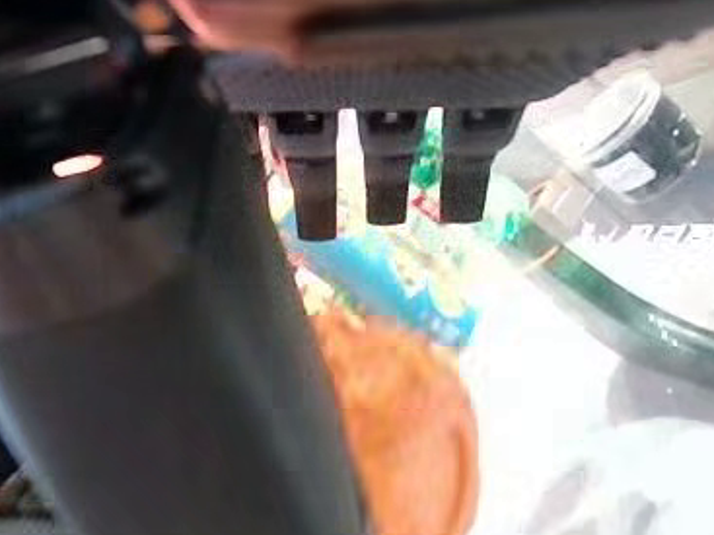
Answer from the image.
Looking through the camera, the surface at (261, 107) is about 7.0cm away.
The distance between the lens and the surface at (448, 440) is 13.7cm.
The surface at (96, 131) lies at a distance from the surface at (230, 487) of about 4.2cm.
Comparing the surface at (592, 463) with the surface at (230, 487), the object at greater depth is the surface at (592, 463).
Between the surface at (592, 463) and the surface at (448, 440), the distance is 25.3cm.
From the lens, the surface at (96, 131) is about 5.1cm away.
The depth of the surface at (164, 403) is 6.0cm.
